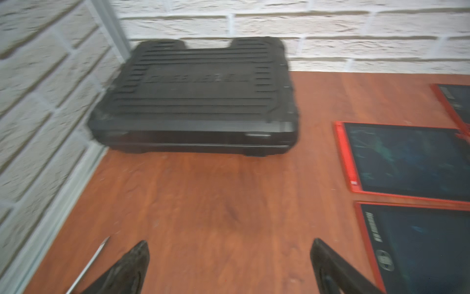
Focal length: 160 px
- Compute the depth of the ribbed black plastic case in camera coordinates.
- Approximately 29.4 centimeters
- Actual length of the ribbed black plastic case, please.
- Approximately 35.1 centimeters
